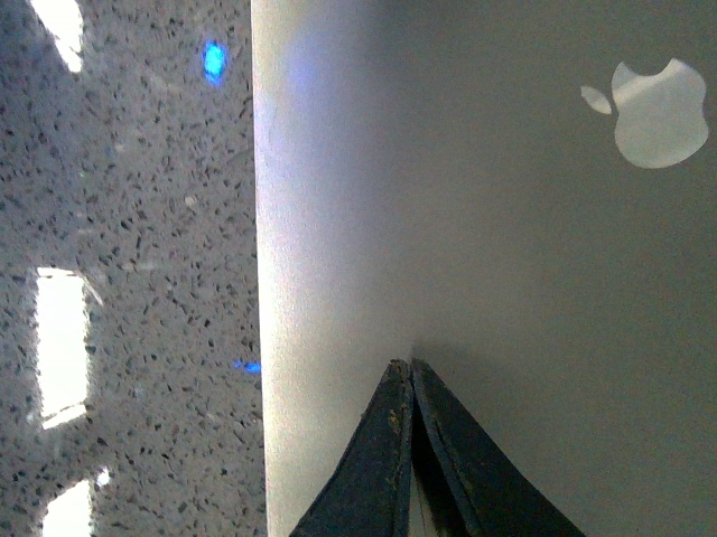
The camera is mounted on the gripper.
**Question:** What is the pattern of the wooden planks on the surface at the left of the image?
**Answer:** The surface at the left is not made of wooden planks; it is grey and speckled.

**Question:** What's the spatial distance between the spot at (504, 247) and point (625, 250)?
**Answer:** around 1.2 in

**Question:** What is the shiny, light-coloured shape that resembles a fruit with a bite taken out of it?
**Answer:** An Apple logo

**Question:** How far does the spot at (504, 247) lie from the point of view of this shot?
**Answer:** around 4.2 in

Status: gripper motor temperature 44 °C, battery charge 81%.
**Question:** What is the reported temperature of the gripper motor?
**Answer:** 44 °C

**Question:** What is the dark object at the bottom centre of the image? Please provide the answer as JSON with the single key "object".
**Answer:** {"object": "gripper fingers"}

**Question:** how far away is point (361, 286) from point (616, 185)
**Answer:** around 2.7 in

